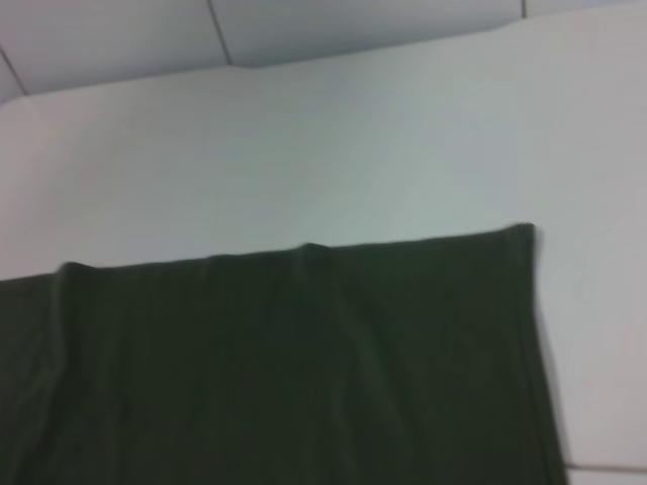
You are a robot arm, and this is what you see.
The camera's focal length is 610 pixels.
the shirt located at <304, 365> z distance from camera = 401 millimetres
pixel <23, 26> z distance from camera = 897 millimetres
pixel <448, 43> z distance from camera = 745 millimetres
pixel <553, 128> z distance from camera = 549 millimetres
